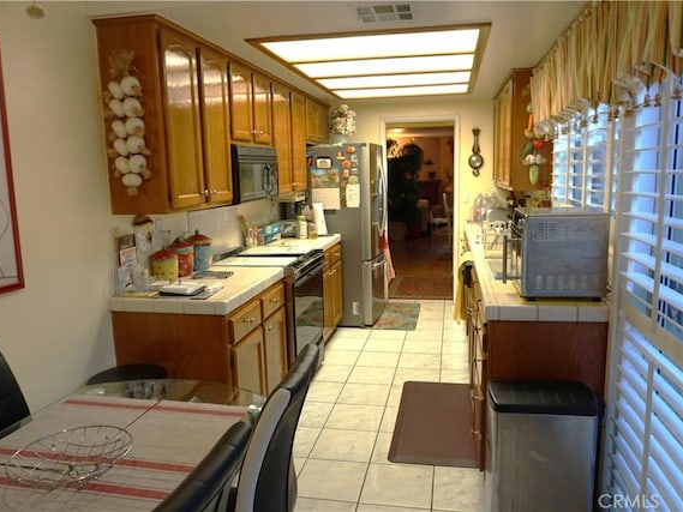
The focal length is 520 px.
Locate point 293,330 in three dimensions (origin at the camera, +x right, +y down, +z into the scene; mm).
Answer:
(-324, 505, 3568)

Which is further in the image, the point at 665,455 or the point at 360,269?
the point at 360,269

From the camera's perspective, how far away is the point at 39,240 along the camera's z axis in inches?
88.5

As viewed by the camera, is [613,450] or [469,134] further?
[469,134]

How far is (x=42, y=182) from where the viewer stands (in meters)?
2.26

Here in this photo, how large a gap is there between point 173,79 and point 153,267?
1048 mm

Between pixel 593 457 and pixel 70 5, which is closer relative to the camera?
pixel 593 457

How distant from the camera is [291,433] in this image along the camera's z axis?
1.51 meters

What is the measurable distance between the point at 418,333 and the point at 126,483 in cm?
374

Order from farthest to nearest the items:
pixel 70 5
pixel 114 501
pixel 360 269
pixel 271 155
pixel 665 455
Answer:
pixel 360 269
pixel 271 155
pixel 70 5
pixel 665 455
pixel 114 501

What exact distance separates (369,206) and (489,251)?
158 cm

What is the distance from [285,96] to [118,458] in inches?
136

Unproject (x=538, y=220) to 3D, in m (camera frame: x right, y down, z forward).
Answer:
(0.84, -0.15, 2.21)

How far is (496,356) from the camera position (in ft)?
7.59

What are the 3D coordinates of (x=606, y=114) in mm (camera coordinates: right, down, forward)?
(1144, -611, 2230)

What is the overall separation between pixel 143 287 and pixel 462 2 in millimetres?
2127

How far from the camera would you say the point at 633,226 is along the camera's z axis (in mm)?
2011

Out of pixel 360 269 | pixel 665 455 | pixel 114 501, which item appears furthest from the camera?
pixel 360 269

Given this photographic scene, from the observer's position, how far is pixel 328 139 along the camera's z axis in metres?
5.75

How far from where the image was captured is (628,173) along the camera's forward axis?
1.97 metres

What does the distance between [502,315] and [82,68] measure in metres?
2.26

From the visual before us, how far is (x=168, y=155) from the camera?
2633mm

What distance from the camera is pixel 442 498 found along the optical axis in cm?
243
